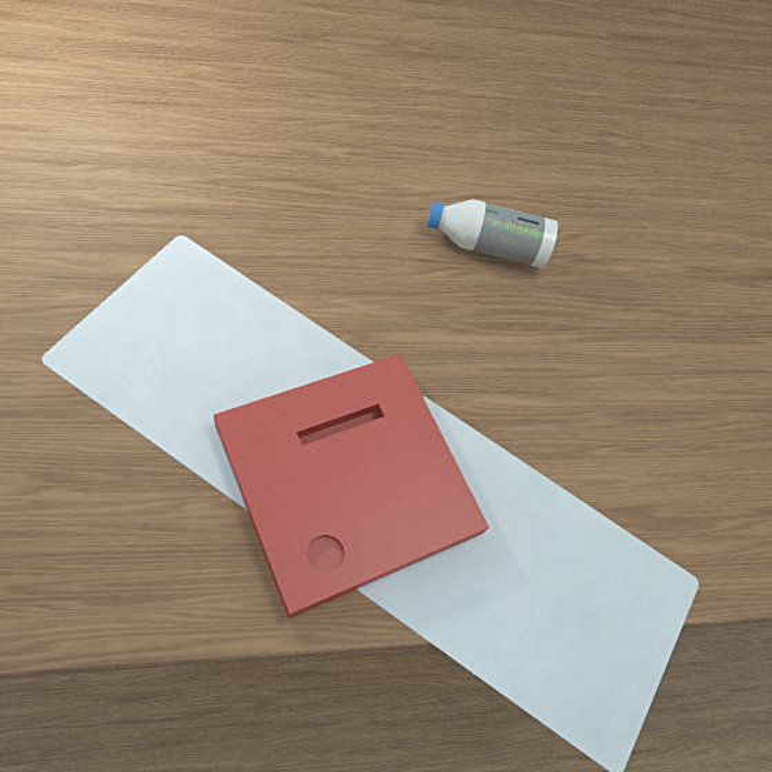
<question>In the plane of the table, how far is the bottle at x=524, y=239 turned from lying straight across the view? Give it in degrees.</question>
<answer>10</answer>
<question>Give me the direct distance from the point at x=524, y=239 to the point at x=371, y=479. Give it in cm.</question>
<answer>34.3</answer>
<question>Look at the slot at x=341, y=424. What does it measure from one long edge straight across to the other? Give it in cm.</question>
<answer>1.5</answer>
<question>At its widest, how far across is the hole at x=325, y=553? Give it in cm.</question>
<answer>3.4</answer>
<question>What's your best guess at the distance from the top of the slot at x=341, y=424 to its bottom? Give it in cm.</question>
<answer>1.9</answer>
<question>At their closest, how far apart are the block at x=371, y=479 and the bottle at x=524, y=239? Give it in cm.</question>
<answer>17.3</answer>
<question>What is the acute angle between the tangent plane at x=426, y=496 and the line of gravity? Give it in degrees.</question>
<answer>90</answer>
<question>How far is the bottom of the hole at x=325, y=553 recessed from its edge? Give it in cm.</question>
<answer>0.6</answer>
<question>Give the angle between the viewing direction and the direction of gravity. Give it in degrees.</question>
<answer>29</answer>
